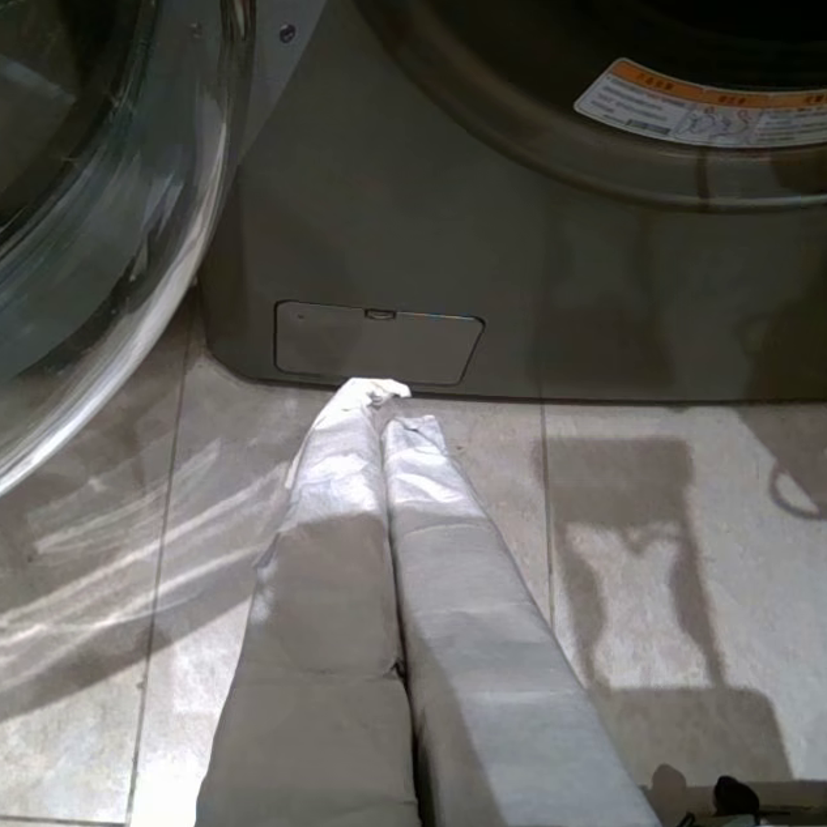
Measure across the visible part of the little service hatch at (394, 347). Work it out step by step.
Physical size ≈ 16.2 cm
Edges: (275, 337), (472, 355)
Apparent size = √((472 - 275)² + (355 - 337)²) = 198 px
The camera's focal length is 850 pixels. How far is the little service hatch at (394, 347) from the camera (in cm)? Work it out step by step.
Depth = focal length × physical size / apparent size = 850 × 16.2 / 198 = 69.5 cm
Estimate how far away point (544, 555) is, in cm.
72.3
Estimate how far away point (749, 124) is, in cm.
49.2
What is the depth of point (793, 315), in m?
0.64
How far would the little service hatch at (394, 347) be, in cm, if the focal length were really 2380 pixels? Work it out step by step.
Depth = focal length × physical size / apparent size = 2380 × 16.2 / 198 = 194.7 cm
